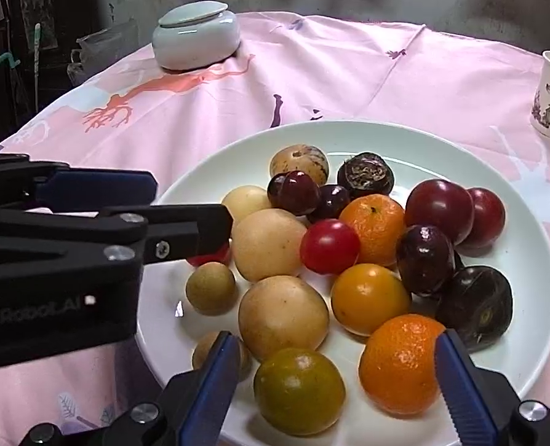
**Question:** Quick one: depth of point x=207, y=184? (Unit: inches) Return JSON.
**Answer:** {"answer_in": 10.8}

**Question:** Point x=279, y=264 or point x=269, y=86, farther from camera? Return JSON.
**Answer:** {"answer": "point x=269, y=86"}

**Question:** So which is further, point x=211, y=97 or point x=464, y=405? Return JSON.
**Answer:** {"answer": "point x=211, y=97"}

